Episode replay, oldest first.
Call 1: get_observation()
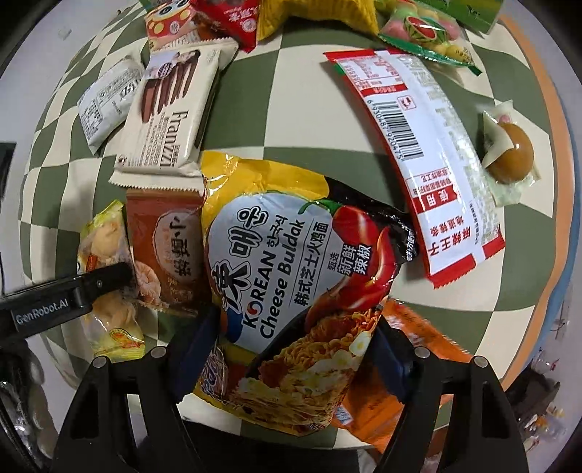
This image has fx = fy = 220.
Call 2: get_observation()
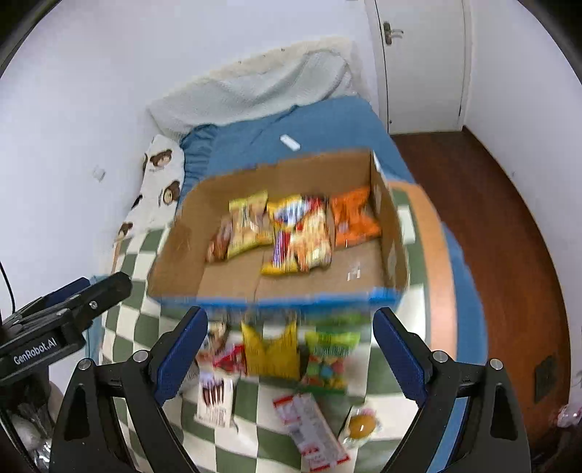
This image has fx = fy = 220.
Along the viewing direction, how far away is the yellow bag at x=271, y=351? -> about 25.2 centimetres
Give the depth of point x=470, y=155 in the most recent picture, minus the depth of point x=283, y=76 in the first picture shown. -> 121.1 centimetres
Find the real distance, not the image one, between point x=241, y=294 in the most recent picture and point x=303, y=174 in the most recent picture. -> about 22.0 centimetres
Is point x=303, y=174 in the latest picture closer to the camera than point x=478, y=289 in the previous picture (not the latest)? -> no
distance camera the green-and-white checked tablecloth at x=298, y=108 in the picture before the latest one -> about 10.7 centimetres
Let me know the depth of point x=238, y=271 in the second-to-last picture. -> about 8.3 centimetres
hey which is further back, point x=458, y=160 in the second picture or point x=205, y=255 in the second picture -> point x=458, y=160 in the second picture
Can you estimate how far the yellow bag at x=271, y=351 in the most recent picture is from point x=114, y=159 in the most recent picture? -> about 139.9 centimetres
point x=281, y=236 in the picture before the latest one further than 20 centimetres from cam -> no
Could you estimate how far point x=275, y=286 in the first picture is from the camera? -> about 8.1 centimetres
